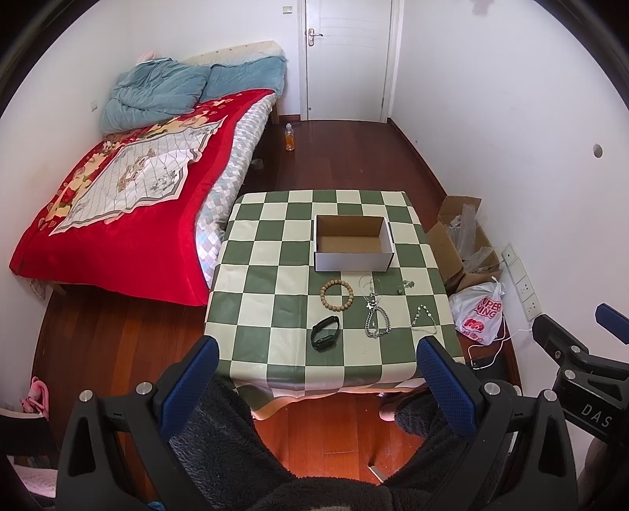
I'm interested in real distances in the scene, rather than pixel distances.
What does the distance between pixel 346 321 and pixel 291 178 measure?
1.290 m

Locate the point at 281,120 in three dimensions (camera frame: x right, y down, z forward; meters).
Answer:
(-0.370, -1.543, 2.203)

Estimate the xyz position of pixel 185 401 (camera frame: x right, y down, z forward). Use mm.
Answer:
(-50, 51, 71)

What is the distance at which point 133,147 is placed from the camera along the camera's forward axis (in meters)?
1.073

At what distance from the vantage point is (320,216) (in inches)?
23.13

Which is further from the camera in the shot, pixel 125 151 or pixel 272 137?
pixel 272 137

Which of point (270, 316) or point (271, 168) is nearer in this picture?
point (270, 316)

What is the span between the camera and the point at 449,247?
956 millimetres

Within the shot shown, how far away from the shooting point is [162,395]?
62 mm

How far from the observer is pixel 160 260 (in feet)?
2.092

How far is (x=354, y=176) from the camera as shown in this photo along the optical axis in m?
1.575

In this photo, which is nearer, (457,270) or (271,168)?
(457,270)

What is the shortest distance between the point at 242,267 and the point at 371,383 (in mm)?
403

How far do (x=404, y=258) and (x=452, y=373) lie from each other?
55.3 cm

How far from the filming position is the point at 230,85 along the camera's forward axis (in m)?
1.548

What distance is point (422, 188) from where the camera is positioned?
152.4 cm

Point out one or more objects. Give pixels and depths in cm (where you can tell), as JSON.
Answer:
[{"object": "wooden bead bracelet", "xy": [336, 291]}, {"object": "beaded chain", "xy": [423, 321]}, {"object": "thin necklace", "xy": [370, 287]}, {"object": "bed", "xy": [130, 204], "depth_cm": 67.3}, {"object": "open cardboard box", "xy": [354, 244], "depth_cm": 62.0}, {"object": "heavy silver chain", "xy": [377, 324]}]

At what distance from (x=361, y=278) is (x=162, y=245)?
0.573 metres
